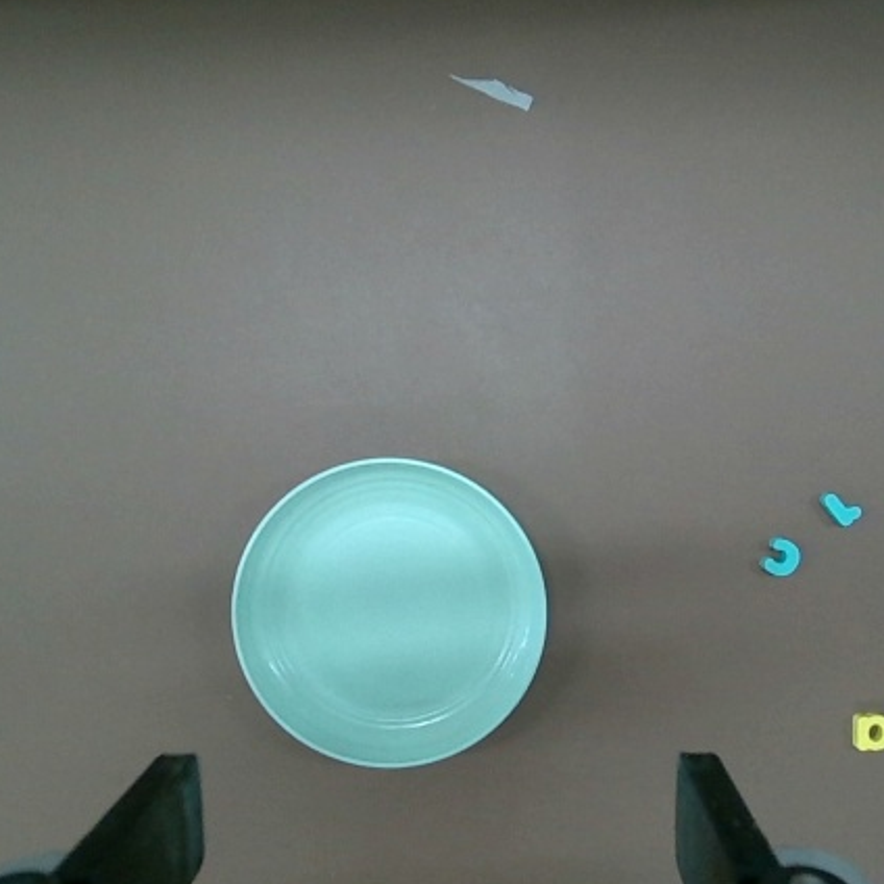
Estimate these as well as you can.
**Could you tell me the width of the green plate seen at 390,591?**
approx. 19.7 cm

